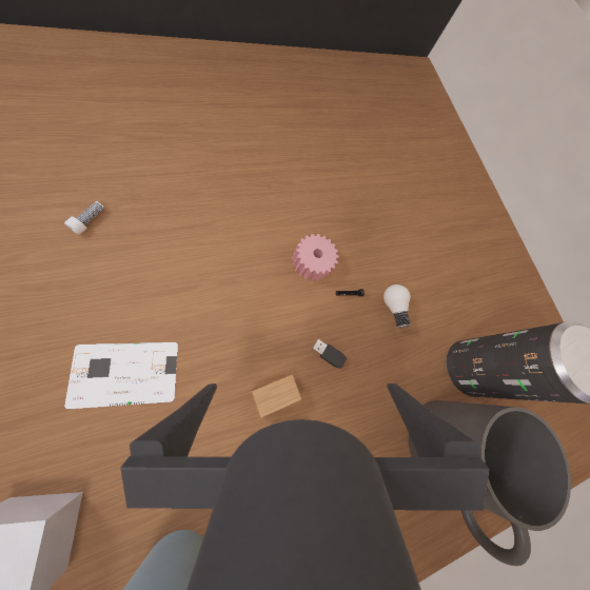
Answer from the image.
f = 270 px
How far off is the bolt at pixel column 349, row 293 from whoever took this picture? In millimeters, please. A rough figure will do.
Answer:
319mm
What's the distance to the gear at pixel column 312, row 263 from the camera position? In millimeters, please. A rough figure will do.
Answer:
302mm
Tell me the distance from the viewpoint to the block at pixel column 275, row 395. In millimeters, please. A rough figure will do.
Answer:
253mm
How far back from the lens is the bulb at pixel column 398, row 303? In millimeters, please. A rough figure will do.
Answer:
311mm
Of the plug at pixel column 330, row 354 and the cube at pixel column 36, row 539, which one is farther from the camera?
Answer:
the plug
Guess how far the mug at pixel column 513, row 472 is from the lens. In millimeters, please. A rough figure will do.
Answer:
259mm
Is the distance from the camera to the point at column 454, row 589 smaller than the distance from the camera to the card at pixel column 122, row 374? (yes/no)
Answer:
no
Estimate the camera's range to the point at column 61, row 353. In millimeters, please. A rough figure will do.
Answer:
244mm
